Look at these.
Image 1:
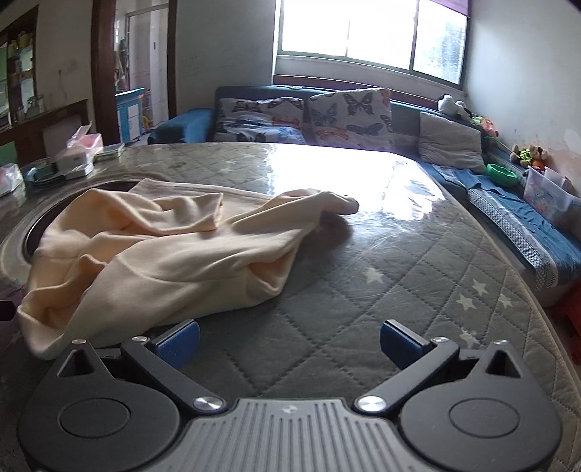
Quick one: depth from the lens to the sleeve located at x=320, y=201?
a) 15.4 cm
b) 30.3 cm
b
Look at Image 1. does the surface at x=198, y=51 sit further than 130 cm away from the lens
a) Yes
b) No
a
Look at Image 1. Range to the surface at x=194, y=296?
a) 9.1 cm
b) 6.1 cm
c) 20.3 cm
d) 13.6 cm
c
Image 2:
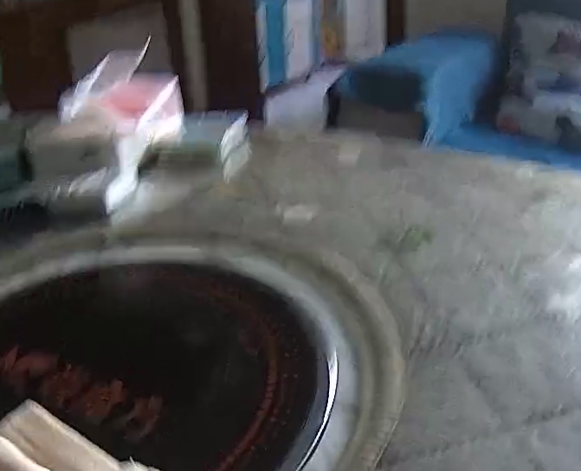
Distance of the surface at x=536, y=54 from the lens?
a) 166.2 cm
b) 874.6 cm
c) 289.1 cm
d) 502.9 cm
a
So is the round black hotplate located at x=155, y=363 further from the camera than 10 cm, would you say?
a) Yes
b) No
a
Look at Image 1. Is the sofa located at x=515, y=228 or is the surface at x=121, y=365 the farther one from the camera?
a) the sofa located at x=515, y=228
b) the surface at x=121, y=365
a
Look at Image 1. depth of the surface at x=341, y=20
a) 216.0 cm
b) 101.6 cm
a
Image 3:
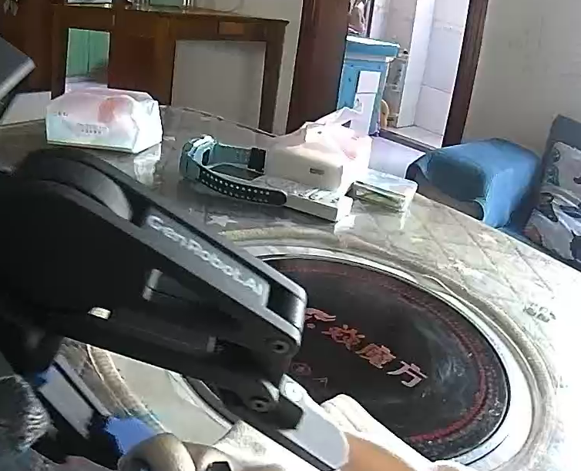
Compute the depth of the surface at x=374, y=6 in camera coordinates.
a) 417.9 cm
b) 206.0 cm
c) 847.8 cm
a
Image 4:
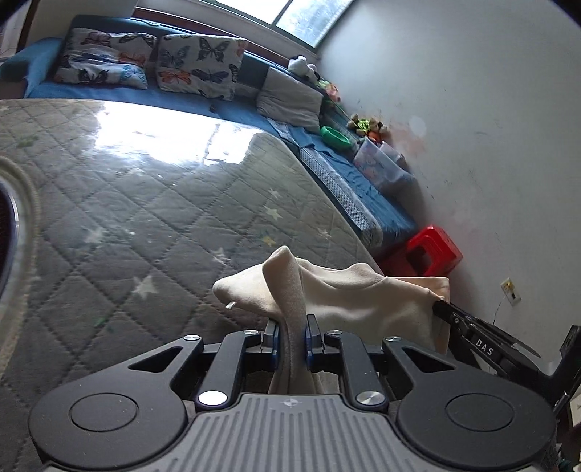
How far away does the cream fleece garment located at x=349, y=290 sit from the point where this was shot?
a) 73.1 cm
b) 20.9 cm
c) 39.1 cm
b
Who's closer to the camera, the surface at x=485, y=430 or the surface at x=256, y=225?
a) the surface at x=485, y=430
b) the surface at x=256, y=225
a
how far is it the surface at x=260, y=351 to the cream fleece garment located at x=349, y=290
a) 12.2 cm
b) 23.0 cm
a
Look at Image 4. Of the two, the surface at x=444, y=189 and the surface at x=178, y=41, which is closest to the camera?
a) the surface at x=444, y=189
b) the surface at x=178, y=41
b
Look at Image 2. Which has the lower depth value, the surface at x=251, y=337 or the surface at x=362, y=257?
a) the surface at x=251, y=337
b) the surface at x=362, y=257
a
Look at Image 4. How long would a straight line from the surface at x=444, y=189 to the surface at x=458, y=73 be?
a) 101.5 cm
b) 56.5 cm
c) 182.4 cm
a
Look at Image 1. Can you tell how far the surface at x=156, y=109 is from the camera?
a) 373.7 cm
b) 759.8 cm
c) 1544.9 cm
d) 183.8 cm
a
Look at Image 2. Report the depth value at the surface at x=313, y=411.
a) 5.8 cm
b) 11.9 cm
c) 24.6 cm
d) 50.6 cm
c
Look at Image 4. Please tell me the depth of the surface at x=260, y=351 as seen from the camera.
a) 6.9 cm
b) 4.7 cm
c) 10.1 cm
c
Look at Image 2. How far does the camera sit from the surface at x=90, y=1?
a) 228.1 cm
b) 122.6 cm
a
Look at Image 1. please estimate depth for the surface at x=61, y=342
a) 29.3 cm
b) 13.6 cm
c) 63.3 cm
b
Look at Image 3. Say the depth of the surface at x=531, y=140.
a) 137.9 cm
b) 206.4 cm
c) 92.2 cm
b
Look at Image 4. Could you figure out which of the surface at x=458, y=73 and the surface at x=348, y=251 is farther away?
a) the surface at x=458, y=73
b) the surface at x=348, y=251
a
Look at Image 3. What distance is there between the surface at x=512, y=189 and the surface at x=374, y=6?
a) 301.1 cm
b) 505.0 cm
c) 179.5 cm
a
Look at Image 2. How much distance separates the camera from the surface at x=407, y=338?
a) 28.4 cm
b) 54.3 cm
a
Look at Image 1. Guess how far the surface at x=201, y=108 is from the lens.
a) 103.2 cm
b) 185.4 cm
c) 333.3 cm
b
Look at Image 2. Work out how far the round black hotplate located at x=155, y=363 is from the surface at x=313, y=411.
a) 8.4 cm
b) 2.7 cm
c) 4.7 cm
a
